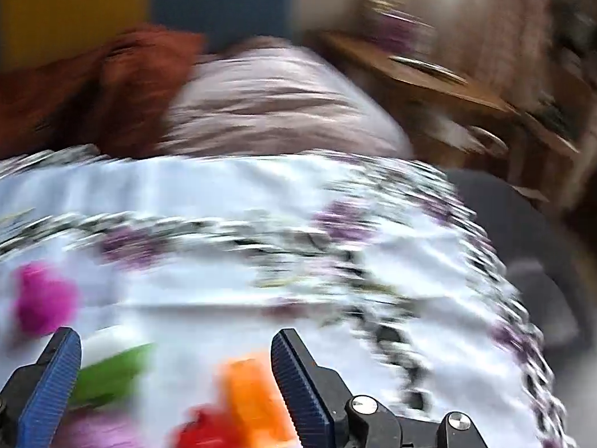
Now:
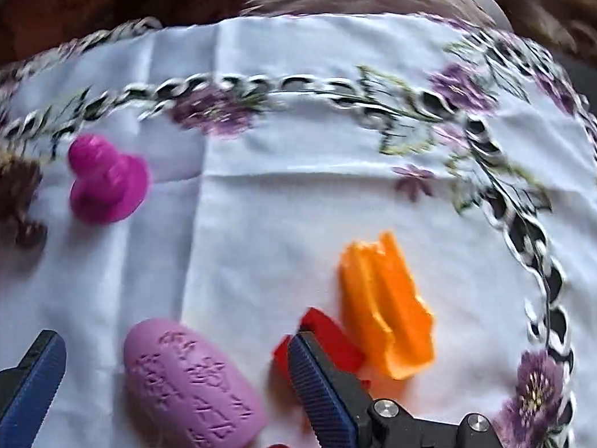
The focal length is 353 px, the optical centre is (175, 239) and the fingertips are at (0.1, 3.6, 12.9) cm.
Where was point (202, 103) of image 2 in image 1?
[122, 240]
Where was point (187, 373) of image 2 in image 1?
out of view
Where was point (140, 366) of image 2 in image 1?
[75, 442]
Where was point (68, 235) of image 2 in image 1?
[8, 341]
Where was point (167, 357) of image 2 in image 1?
[97, 435]
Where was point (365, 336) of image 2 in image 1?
[241, 422]
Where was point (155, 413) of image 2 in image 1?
out of view
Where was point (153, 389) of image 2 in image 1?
out of view
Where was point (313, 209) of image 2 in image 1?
[204, 332]
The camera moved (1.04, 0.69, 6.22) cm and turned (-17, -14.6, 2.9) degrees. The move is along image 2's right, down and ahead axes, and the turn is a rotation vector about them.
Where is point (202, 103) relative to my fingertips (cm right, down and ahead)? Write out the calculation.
In image 1: (122, 240)
Lens distortion: too large to triangulate
Depth by eye ≈ 24.7 cm
Right of the camera ≈ 2.0 cm
Down from the camera ≈ -10.1 cm
Offset = (right, down, depth) - fingertips = (2.0, -10.1, 24.7) - (0.1, 3.6, 12.9) = (1.9, -13.7, 11.8) cm
Between the fingers? no
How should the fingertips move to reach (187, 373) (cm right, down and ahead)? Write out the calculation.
In image 1: out of view, so can't triangulate
Depth by eye ≈ 13.6 cm
Right of the camera ≈ 0.5 cm
Down from the camera ≈ 5.4 cm
Offset = (right, down, depth) - fingertips = (0.5, 5.4, 13.6) - (0.1, 3.6, 12.9) = (0.4, 1.8, 0.7) cm
Between the fingers? no
